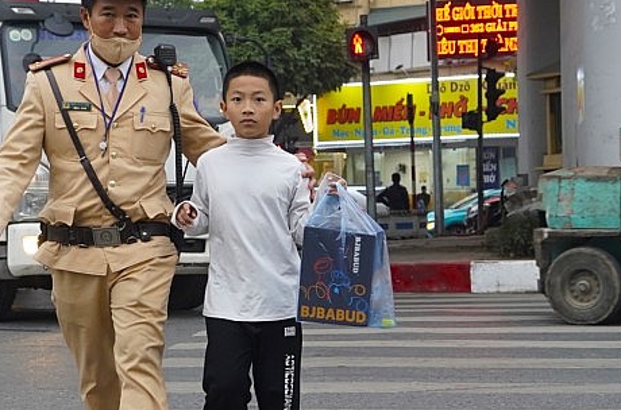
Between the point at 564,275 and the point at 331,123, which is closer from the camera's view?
the point at 564,275

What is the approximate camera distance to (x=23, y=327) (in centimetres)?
1403

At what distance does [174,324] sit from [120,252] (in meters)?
8.39

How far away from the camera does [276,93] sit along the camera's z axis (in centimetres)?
560

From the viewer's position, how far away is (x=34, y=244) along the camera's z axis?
13.4m

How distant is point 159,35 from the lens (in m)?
14.4

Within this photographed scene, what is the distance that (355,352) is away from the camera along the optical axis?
10.7 metres

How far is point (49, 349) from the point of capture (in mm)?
11529

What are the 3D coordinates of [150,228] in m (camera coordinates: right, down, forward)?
(-0.53, 0.08, 5.47)

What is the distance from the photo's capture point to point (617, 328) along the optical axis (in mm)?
12057

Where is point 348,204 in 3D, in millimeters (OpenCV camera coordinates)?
(133, -2, 5715)

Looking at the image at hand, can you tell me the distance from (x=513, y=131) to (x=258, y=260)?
50.7 m

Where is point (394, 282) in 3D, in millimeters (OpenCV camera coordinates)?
(938, 863, 18428)

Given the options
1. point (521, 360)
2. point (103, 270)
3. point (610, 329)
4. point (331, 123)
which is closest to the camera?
point (103, 270)

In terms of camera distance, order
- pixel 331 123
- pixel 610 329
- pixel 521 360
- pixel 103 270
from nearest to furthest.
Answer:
pixel 103 270 < pixel 521 360 < pixel 610 329 < pixel 331 123

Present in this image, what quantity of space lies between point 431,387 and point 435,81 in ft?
84.9

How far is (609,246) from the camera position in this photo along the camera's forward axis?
40.4ft

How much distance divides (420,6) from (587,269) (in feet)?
151

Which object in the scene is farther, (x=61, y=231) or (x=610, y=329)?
(x=610, y=329)

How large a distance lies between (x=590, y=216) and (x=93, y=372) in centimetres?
724

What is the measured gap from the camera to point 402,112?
190 feet

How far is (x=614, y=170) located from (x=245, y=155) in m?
7.37

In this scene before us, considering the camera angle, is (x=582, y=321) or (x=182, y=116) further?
(x=582, y=321)
